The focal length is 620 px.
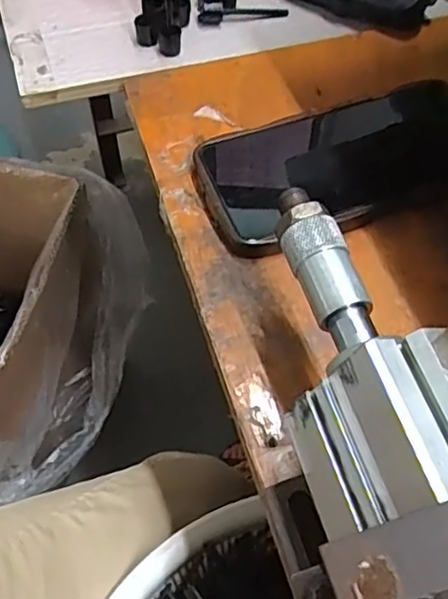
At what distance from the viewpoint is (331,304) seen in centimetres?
22.8

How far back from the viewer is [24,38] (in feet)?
1.354

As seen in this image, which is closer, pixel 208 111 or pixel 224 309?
pixel 224 309

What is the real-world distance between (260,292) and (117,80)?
0.183 metres

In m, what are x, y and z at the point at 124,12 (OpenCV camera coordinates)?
(-0.070, -0.202, 0.436)

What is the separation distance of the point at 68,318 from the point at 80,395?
139 millimetres

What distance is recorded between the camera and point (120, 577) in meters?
0.407

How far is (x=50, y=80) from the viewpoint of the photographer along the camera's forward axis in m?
0.397

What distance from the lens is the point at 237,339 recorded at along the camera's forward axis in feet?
0.983

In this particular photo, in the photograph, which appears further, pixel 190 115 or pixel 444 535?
pixel 190 115

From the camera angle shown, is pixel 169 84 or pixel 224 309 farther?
pixel 169 84

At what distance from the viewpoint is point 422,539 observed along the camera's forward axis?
0.159m

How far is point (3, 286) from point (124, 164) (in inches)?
16.71

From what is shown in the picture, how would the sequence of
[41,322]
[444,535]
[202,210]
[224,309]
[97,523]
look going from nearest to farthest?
[444,535]
[224,309]
[202,210]
[97,523]
[41,322]

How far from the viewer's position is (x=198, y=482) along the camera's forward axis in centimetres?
49.8

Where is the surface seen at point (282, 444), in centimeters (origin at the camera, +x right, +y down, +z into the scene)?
(2.6, 6.4, 27.2)

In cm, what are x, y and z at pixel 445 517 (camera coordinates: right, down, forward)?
(5.7, 5.6, 16.0)

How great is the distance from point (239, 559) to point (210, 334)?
213 millimetres

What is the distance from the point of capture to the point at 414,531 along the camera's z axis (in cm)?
16.1

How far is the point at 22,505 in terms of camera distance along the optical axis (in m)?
0.459

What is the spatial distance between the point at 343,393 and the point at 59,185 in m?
0.586

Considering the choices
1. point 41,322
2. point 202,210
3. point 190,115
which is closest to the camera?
point 202,210

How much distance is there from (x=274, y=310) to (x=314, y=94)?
0.162m
